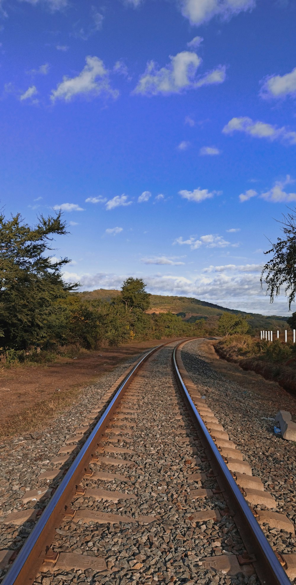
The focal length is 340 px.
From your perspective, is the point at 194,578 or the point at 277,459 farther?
the point at 277,459

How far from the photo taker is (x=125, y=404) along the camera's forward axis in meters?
7.52

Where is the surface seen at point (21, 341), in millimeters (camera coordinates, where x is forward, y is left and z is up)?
(16078, 5909, -2279)

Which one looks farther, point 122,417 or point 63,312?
point 63,312

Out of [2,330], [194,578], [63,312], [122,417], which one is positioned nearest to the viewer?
[194,578]

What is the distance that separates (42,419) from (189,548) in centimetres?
460

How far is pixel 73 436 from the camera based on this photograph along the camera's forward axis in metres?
5.48

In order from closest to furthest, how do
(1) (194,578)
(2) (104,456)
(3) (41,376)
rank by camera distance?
(1) (194,578) → (2) (104,456) → (3) (41,376)

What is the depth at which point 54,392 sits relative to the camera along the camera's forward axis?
951 cm

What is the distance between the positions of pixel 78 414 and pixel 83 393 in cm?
228

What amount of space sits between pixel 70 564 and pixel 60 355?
16.0 metres

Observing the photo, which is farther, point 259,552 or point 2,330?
point 2,330

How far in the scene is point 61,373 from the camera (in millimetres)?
12953

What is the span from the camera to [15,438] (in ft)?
18.4

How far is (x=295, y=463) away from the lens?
15.1ft

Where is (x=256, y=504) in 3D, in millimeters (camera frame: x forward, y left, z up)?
(3430, -1083, -2123)

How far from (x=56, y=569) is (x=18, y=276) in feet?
41.9

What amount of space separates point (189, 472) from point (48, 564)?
2020 millimetres

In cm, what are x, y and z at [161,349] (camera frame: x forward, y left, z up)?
(2294, -92, -378)

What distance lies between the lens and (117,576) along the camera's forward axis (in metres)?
2.50

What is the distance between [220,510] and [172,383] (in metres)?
6.83

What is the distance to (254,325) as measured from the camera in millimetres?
61812

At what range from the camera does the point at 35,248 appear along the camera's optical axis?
15.7m
